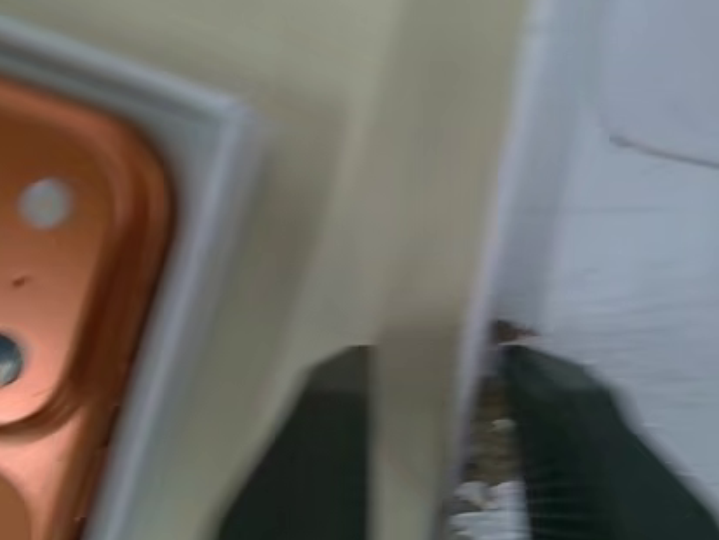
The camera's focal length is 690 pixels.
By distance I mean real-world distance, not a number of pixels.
- what is distance between the point at x=585, y=239 and the point at x=307, y=227
Use a full sentence.
- A string stretched from the point at x=585, y=239 to the point at x=307, y=227 would measure 44 mm.
- Could you estimate how far the point at x=307, y=227 is from the camera? Use a full sentence.
- The point at x=307, y=227 has a depth from the camera of 103 mm.
- Is the gap between the camera and the point at x=643, y=293 smaller than 60 mm?
- No.
- How far away does the point at x=44, y=453 sit from the point where this was shot? Use a full sentence.
- In this image, the depth of the point at x=44, y=453 is roughly 91 mm.
- the depth at the point at x=61, y=450? Use a full sentence.
- The distance from the camera to the point at x=61, y=450 is 91 mm.
- Camera distance of the point at x=603, y=347? Use a full sentence.
- From where the picture was taken, the point at x=603, y=347 is about 99 mm away.
